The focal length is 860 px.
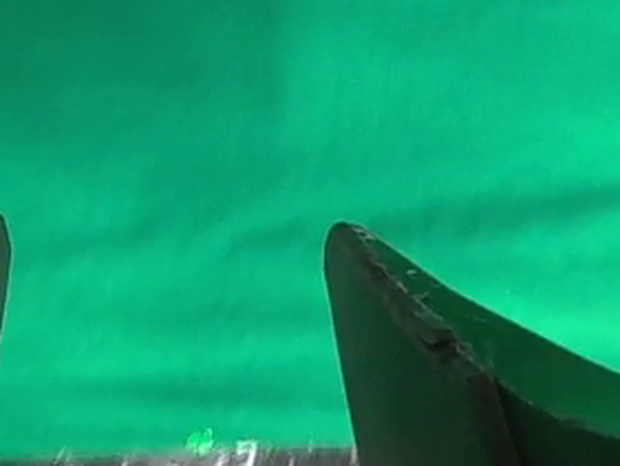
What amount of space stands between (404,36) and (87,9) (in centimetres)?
6.3

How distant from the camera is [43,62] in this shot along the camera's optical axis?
0.160 m

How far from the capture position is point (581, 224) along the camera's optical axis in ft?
0.713

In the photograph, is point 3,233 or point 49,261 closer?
point 3,233

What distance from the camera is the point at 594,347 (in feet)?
0.813

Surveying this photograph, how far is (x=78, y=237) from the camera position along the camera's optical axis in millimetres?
187

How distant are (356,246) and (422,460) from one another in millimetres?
43

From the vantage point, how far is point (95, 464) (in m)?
0.243

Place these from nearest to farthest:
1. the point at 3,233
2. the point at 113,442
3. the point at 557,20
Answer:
the point at 3,233, the point at 557,20, the point at 113,442

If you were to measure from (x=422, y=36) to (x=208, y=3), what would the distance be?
4.4cm

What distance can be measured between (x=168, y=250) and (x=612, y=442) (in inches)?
5.56

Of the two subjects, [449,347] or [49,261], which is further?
[49,261]

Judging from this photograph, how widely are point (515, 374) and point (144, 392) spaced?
0.149 m

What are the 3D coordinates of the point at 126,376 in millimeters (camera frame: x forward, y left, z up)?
(217, 46, -36)

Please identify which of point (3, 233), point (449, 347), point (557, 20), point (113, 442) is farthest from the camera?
point (113, 442)

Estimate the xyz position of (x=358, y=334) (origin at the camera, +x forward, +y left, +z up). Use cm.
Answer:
(13.7, -0.7, -1.5)

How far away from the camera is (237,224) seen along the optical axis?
19.5 cm

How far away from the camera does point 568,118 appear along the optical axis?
7.71 inches

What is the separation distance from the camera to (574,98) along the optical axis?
0.193m

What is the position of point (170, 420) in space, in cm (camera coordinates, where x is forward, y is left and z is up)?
(23.1, 3.7, -4.9)

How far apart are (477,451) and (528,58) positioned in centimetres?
11.5

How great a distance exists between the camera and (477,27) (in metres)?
0.177

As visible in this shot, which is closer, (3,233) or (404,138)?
(3,233)
